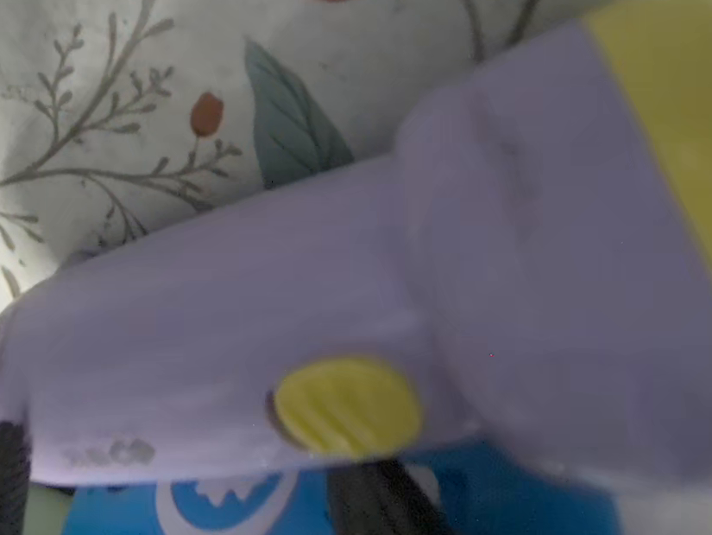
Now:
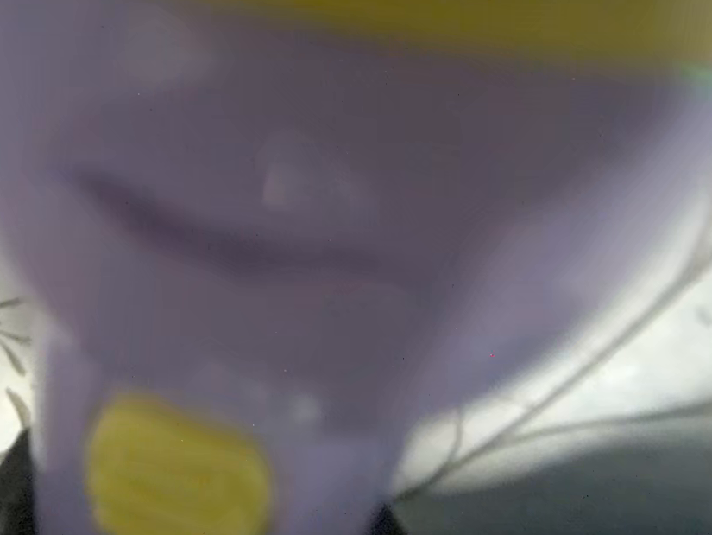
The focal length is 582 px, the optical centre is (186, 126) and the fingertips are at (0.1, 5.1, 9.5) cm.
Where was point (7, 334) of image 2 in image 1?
[0, 213]
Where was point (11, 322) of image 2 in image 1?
[3, 202]
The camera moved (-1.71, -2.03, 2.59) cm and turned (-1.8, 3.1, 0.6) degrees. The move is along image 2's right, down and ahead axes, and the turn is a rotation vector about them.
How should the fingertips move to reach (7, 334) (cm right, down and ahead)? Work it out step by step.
In image 1: (0, 213)
Lens distortion: small
Corrected for the turn = (0, 213) rotated by (1.8, -3.1, -0.6) degrees = (-34, 198)
Parallax in y = 198 - 334 = -136 px
Pixels from centre = 198 - 126 = 72 px
Depth = (focal length * move down - pixels from centre * move ahead) / parallax = (582 * (-2.03) - 72 * 2.59) / (-136) = (-1181.46 - 186.48) / (-136) = -1367.94 / (-136) = 10.1 cm
Right of the camera ~ -3.1 cm
Down from the camera ~ 3.4 cm
From the fingertips = (right, down, depth) - fingertips = (-3.1, 3.4, 10.1) - (0.1, 5.1, 9.5) = (-3.2, -1.7, 0.6) cm
Between the fingers? maybe
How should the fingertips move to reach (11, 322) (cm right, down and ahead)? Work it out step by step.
In image 1: (3, 202)
Lens distortion: small
Corrected for the turn = (3, 202) rotated by (1.8, -3.1, -0.6) degrees = (-31, 187)
Parallax in y = 187 - 322 = -135 px
Pixels from centre = 187 - 126 = 61 px
Depth = (focal length * move down - pixels from centre * move ahead) / parallax = (582 * (-2.03) - 61 * 2.59) / (-135) = (-1181.46 - 157.99) / (-135) = -1339.45 / (-135) = 9.9 cm
Right of the camera ~ -3.0 cm
Down from the camera ~ 3.1 cm
From the fingertips = (right, down, depth) - fingertips = (-3.0, 3.1, 9.9) - (0.1, 5.1, 9.5) = (-3.1, -2.0, 0.4) cm
Between the fingers? maybe
